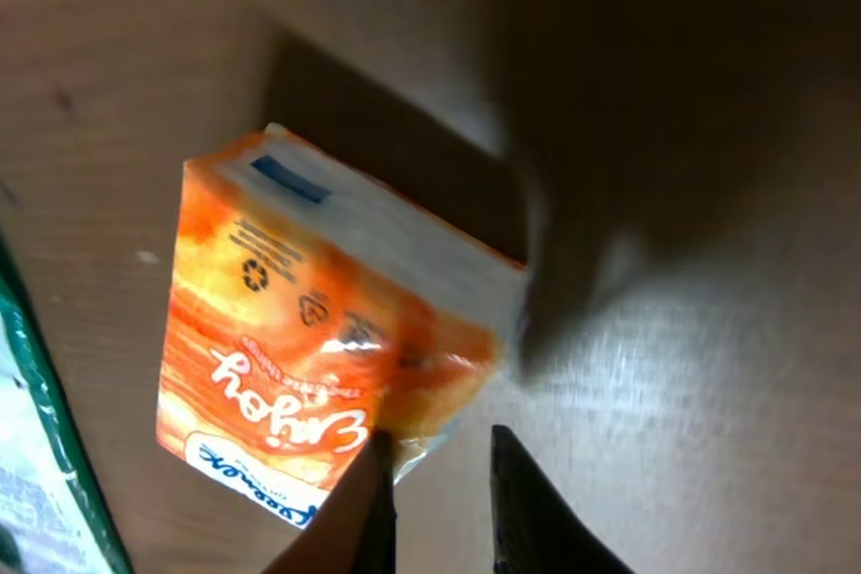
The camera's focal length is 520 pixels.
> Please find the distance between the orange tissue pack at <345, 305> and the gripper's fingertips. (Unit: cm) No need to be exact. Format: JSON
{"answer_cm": 4}
